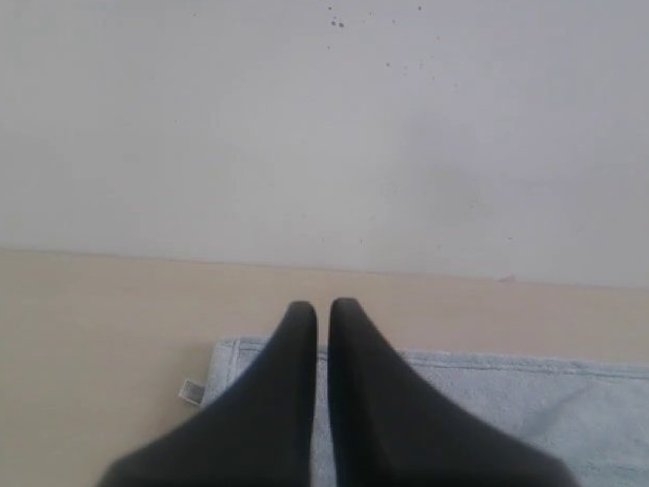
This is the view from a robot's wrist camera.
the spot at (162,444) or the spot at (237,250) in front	the spot at (162,444)
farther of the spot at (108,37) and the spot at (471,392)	the spot at (108,37)
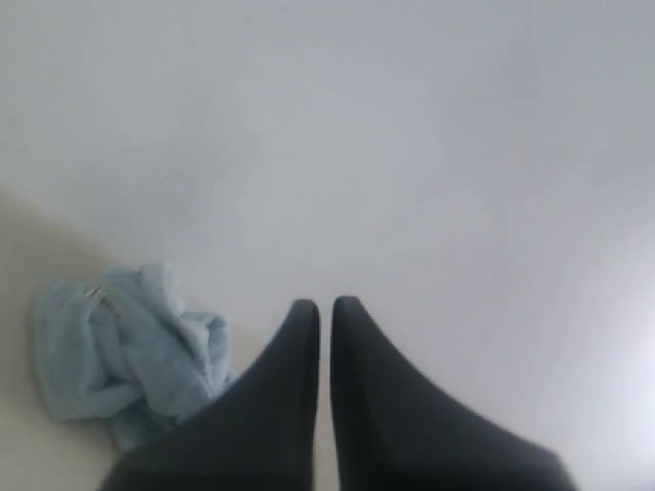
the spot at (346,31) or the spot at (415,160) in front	the spot at (346,31)
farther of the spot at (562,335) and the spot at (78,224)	the spot at (562,335)
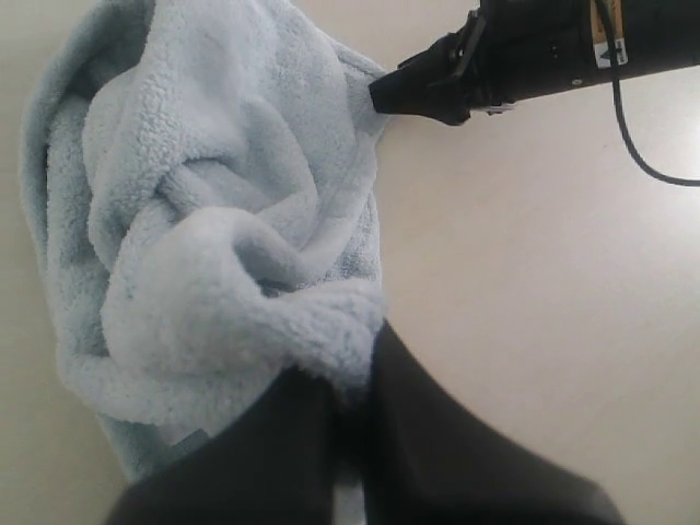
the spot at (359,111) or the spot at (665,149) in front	the spot at (359,111)
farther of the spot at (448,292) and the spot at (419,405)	the spot at (448,292)
